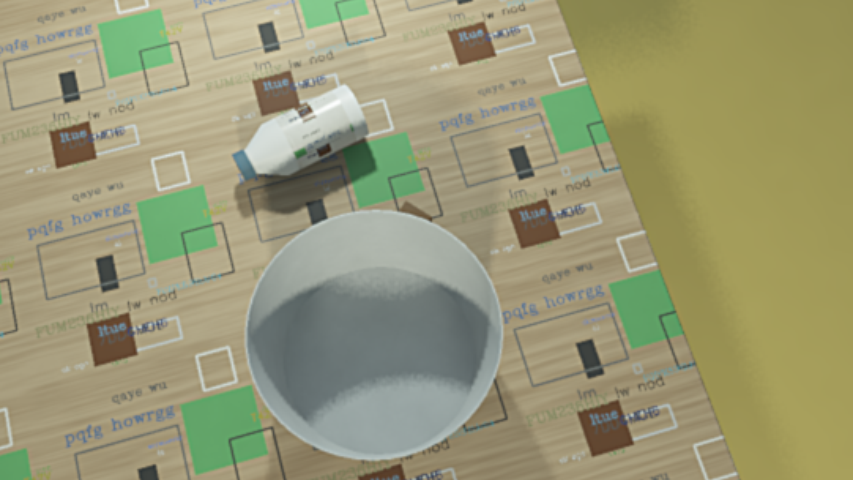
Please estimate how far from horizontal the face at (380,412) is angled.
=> 0°
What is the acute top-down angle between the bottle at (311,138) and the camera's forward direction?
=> 60°
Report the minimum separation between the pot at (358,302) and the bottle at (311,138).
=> 11 cm
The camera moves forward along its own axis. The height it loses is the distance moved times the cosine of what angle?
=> 21°
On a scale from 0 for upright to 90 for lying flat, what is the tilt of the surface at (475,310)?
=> 9°
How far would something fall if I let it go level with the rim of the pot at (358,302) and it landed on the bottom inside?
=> 11 cm
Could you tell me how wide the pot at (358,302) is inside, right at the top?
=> 22 cm
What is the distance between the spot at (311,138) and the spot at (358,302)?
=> 17 cm
